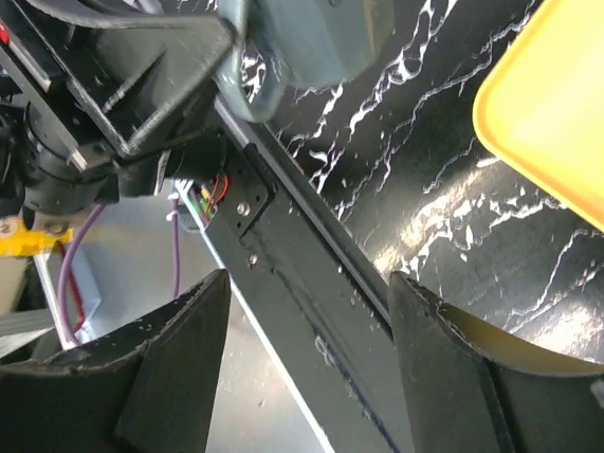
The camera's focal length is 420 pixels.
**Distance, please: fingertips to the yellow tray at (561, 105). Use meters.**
0.222 meters

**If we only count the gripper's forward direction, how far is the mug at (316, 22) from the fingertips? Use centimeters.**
10.9 centimeters

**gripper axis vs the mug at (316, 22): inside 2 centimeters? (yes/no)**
no

